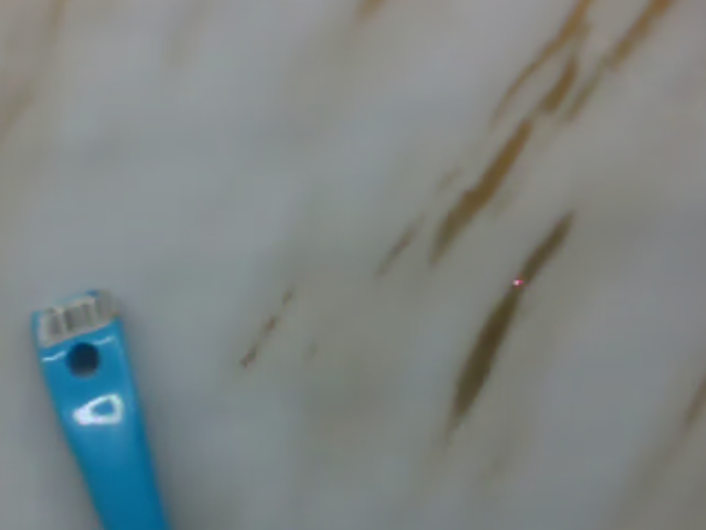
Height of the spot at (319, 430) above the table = 0.000 metres
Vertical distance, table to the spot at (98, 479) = 0.016 metres
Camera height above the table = 0.289 metres
